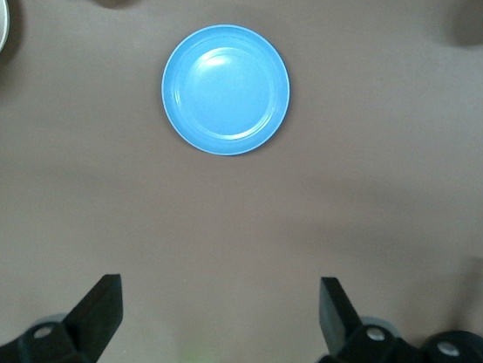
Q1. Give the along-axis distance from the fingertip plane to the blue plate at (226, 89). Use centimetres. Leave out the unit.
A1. 39.2

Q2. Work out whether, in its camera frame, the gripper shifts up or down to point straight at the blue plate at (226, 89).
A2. up

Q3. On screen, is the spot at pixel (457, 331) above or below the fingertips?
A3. below

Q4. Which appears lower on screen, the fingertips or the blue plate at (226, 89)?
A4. the fingertips

